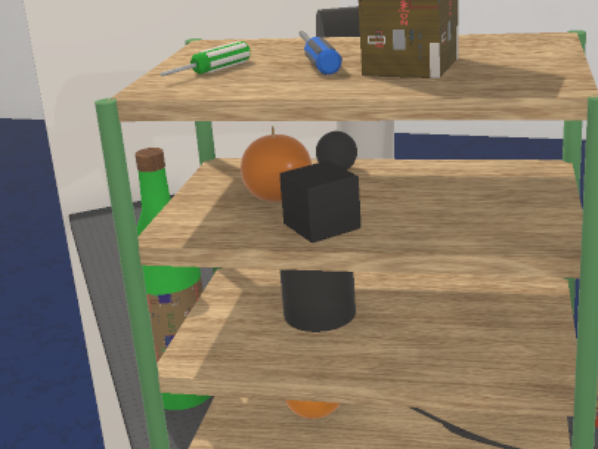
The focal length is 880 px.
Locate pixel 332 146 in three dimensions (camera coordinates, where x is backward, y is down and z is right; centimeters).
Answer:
(-87.7, -7.8, 3.4)

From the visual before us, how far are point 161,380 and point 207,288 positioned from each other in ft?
0.553

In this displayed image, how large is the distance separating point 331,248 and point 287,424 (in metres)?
0.297

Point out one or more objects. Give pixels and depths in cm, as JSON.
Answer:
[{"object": "ball", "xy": [337, 149], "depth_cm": 87.6}, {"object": "cube", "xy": [321, 201], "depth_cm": 74.3}]

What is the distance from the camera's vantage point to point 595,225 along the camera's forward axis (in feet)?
2.191

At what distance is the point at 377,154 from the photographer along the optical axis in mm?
1082

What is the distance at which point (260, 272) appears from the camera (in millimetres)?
1003

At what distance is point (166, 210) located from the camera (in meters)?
0.845

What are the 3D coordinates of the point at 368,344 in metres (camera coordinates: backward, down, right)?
(-0.848, 0.114, 0.066)

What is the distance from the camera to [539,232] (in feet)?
2.426

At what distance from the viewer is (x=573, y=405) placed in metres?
0.748

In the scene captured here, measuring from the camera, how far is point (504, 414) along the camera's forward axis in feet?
3.109

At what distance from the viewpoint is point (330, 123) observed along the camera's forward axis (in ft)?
5.587

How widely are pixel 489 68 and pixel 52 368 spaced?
5.874ft
